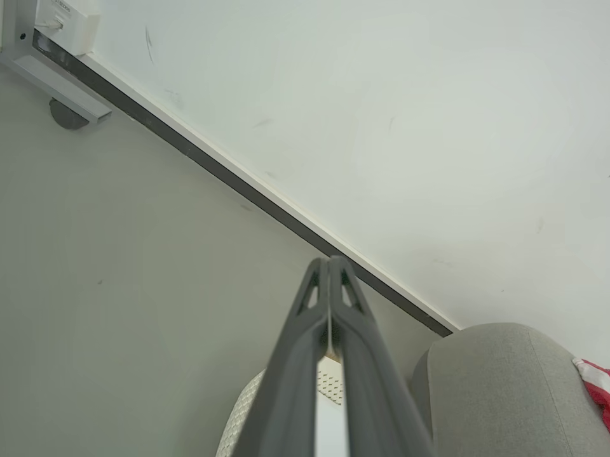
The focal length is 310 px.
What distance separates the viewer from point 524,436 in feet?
1.435

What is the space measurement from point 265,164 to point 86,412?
0.562 metres

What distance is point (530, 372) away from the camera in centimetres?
50.4

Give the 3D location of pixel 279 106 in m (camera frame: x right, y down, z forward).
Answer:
(-0.053, -0.256, 0.659)

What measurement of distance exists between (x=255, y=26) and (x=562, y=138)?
2.047 ft

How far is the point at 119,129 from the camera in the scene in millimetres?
699

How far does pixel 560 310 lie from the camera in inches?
32.12

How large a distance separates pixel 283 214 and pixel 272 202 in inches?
1.76

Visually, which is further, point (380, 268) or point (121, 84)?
point (380, 268)

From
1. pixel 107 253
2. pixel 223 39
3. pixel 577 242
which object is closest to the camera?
pixel 107 253

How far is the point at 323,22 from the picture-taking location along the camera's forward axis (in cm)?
55.5

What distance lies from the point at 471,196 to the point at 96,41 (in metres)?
0.867

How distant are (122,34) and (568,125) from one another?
0.896 meters

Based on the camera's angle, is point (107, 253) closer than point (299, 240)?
Yes

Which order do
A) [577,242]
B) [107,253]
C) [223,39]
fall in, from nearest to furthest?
[107,253] → [223,39] → [577,242]

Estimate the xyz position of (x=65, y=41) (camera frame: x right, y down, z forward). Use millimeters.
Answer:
(-472, -369, 622)

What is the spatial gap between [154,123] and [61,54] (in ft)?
0.707

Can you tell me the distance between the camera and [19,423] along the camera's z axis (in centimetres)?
34.5

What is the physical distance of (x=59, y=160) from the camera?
57.3cm

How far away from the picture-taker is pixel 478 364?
1.875ft

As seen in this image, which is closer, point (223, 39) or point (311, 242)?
point (223, 39)

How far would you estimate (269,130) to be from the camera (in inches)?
27.38

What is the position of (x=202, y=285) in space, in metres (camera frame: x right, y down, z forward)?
(-0.195, 0.109, 0.596)
